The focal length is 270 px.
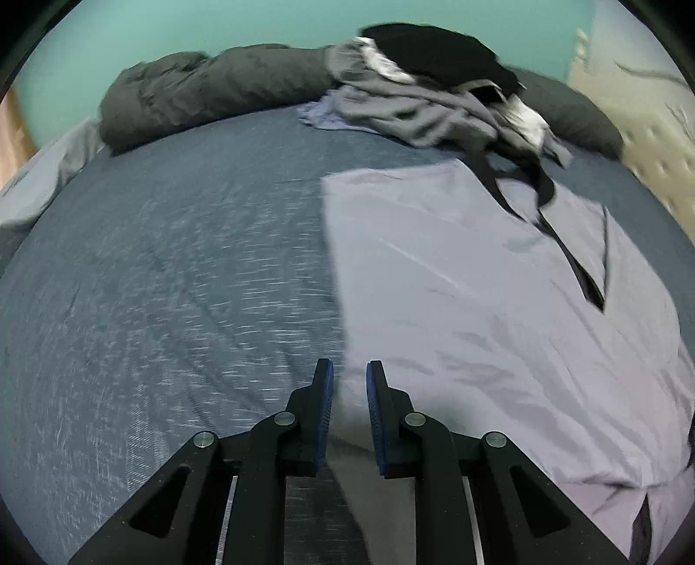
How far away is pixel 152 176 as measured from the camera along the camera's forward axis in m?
0.353

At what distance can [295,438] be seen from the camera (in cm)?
7.0

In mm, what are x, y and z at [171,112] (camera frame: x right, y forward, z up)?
(-431, 431, 447)

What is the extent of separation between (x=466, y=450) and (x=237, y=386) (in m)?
0.145

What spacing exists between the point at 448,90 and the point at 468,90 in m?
0.038

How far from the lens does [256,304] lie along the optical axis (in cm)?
19.8

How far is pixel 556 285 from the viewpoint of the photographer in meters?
0.191

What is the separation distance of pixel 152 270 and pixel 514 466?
0.307 metres

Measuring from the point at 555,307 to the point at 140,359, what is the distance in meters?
0.350

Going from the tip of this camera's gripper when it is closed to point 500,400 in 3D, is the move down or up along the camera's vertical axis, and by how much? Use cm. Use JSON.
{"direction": "down", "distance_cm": 2.8}

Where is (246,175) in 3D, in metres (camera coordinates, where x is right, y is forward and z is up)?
(-0.137, 0.319, 0.162)

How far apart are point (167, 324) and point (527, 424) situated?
0.275 metres

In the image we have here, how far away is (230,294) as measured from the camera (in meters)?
0.203

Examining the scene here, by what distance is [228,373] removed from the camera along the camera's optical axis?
6.49 inches

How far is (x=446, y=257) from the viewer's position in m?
0.202

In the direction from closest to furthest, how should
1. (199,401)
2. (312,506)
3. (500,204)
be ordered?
(312,506) < (199,401) < (500,204)

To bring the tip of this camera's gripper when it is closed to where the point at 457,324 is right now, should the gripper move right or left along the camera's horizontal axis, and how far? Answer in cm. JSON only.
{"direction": "right", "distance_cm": 7.5}

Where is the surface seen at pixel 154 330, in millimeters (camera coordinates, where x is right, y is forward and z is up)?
(-162, 181, -30)

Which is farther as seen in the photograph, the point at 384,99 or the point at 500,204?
the point at 384,99

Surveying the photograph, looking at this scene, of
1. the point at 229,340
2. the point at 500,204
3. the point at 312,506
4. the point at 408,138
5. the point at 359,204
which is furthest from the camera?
the point at 408,138

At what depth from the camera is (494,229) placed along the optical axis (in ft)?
0.783

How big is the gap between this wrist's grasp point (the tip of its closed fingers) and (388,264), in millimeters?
92

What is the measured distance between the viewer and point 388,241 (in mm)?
206

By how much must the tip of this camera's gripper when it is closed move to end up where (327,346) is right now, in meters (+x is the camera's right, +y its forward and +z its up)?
(-0.014, 0.048, 0.000)

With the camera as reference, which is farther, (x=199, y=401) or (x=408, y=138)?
(x=408, y=138)

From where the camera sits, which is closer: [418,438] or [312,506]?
[418,438]

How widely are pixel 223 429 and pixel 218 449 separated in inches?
3.91
